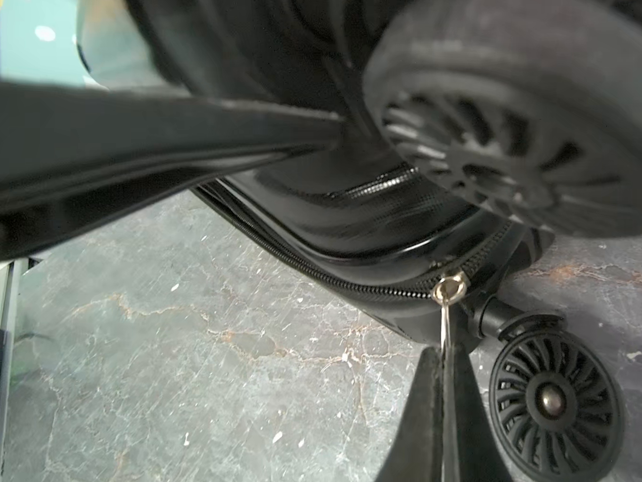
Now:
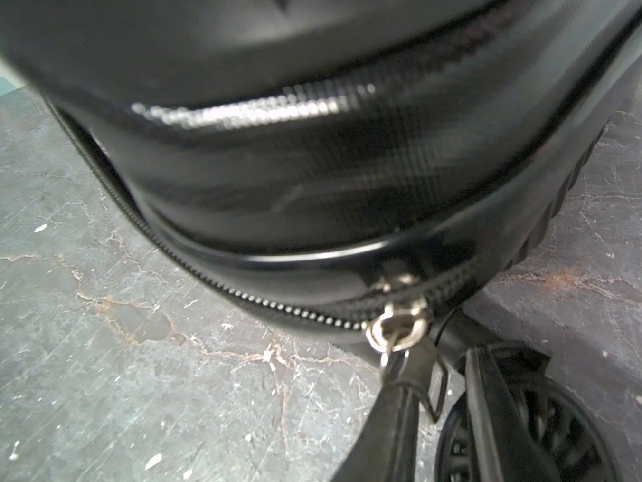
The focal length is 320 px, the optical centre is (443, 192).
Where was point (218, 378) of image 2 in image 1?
[313, 376]
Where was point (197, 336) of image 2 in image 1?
[294, 349]
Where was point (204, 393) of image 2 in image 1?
[304, 388]
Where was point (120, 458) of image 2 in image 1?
[255, 437]
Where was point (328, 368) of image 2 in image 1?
[390, 360]
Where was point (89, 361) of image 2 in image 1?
[223, 375]
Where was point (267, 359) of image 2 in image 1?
[345, 359]
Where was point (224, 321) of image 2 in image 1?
[311, 336]
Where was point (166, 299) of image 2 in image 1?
[269, 326]
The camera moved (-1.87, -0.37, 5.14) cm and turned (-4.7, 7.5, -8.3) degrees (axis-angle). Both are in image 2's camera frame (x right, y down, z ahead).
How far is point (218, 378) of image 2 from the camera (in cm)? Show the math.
In image 1: (313, 376)
Lens distortion: small, but non-square pixels can throw off triangulation
Estimated depth ≈ 16.2 cm
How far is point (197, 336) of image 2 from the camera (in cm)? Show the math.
In image 1: (294, 349)
Lens distortion: small, but non-square pixels can throw off triangulation
Estimated depth ≈ 17.8 cm
